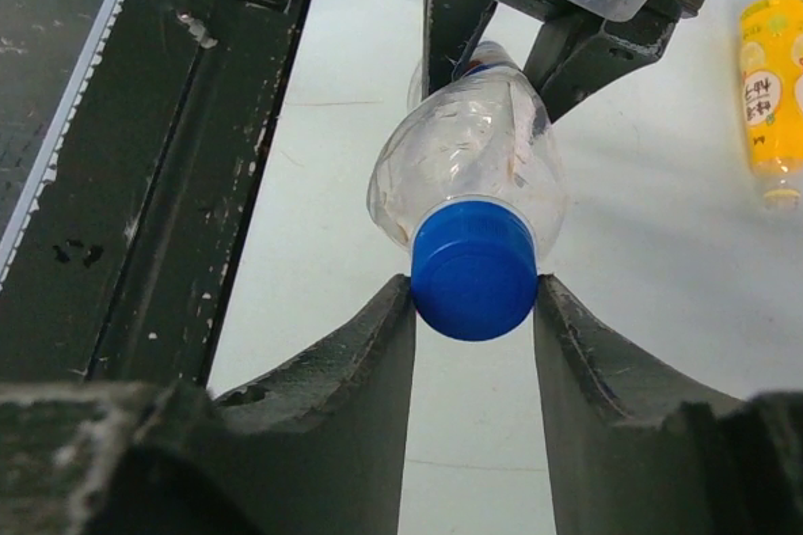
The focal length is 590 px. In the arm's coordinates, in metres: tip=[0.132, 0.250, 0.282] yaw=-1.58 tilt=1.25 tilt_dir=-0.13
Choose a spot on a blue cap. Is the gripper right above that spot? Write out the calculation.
Blue cap: at (472, 255)
Where the gripper would land: (472, 286)
Error right in the picture ≈ -0.006 m
Error up in the picture ≈ 0.003 m
Picture right, in the arm's axes = (cos(yaw), sin(yaw)) = (cos(-1.58), sin(-1.58)) = (-0.009, -1.000)
Picture up, in the arm's axes = (-sin(yaw), cos(yaw)) = (1.000, -0.009)
Move = error right × picture right + error up × picture up = -0.006 × (-0.009, -1.000) + 0.003 × (1.000, -0.009) = (0.003, 0.006) m
Target = tip + move = (0.132, 0.250) + (0.003, 0.006) = (0.135, 0.256) m
Length of the move = √(0.003² + 0.006²) = 0.007 m
Lined up (within 0.02 m)? 0.007 < 0.02, so yes
